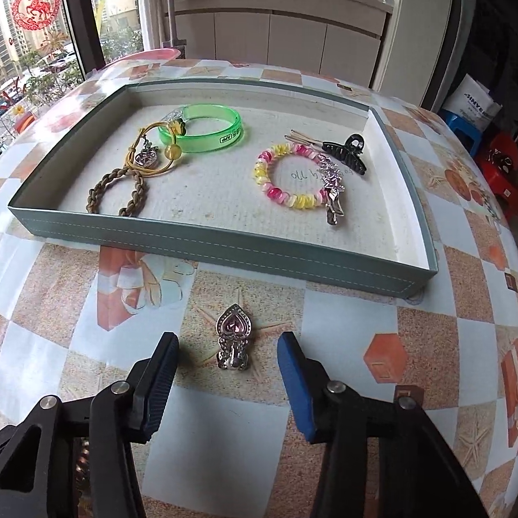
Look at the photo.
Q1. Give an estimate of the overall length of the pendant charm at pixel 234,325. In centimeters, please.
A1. 3.4cm

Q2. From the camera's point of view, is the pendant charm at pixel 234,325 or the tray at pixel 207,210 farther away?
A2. the tray

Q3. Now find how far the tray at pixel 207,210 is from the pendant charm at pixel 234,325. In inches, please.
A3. 3.1in

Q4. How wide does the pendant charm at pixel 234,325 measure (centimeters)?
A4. 1.5cm

